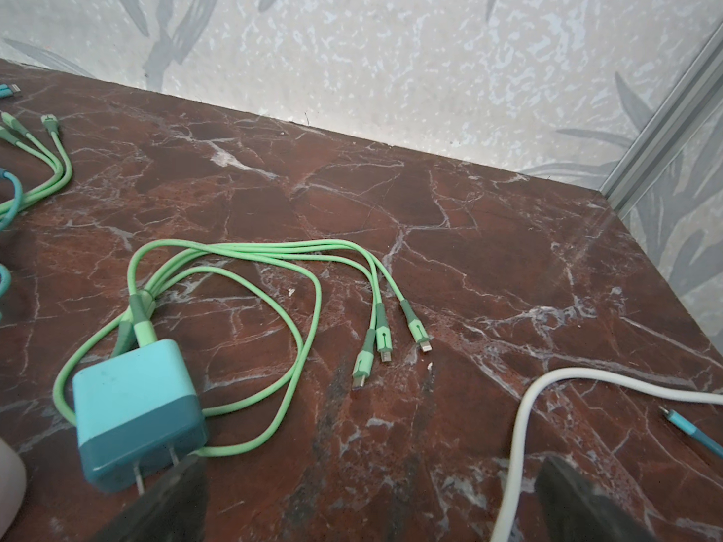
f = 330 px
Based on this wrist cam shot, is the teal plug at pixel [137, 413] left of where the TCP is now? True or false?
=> true
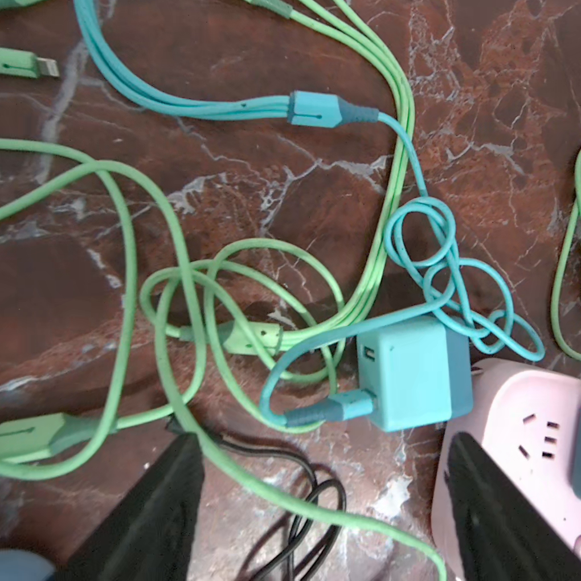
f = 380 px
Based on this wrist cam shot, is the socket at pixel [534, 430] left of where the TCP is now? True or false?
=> false
